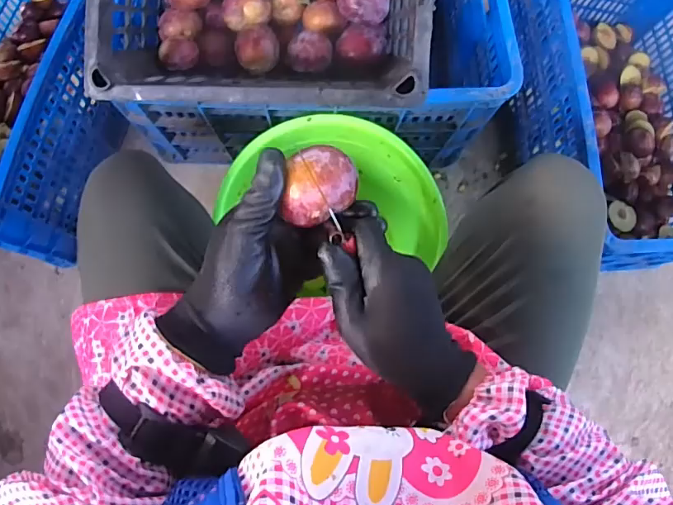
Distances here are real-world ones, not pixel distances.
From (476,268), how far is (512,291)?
0.04m

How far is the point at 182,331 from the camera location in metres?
0.34

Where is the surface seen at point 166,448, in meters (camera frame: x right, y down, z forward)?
(-0.123, 0.145, 0.336)

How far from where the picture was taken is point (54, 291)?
810 millimetres

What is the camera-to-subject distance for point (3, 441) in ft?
2.44

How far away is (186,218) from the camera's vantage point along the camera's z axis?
0.51 metres

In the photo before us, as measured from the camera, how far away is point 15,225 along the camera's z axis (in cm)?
59.1

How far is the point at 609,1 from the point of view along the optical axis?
0.79 meters

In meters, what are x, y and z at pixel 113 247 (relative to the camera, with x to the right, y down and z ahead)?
(-0.226, -0.001, 0.481)

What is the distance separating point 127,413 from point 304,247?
0.605 ft

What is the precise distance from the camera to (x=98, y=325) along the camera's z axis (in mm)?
453

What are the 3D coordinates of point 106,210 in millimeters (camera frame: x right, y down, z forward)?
(-237, -38, 483)

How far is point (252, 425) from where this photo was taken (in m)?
0.41

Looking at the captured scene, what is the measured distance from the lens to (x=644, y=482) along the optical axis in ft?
1.00

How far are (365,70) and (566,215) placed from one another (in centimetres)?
30.9
